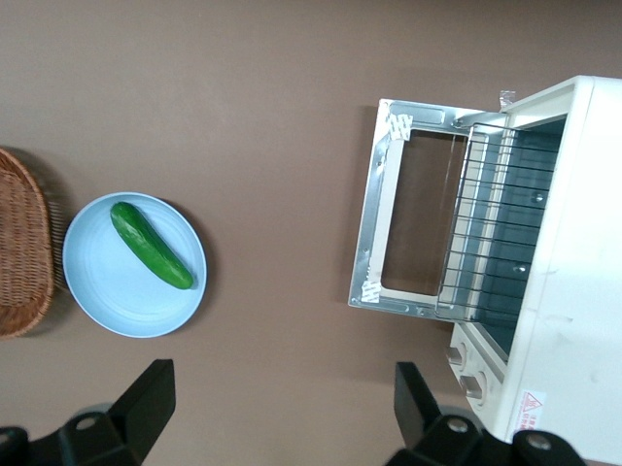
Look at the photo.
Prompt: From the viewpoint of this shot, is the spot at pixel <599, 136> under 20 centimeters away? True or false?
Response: False

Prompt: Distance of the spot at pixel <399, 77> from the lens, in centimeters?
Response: 52.0 centimeters

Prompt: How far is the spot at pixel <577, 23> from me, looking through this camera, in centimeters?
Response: 49.1 centimeters

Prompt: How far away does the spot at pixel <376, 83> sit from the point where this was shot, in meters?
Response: 0.523 meters

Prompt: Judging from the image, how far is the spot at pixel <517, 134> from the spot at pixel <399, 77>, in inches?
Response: 6.9 inches

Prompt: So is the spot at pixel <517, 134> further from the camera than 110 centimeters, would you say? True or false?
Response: False

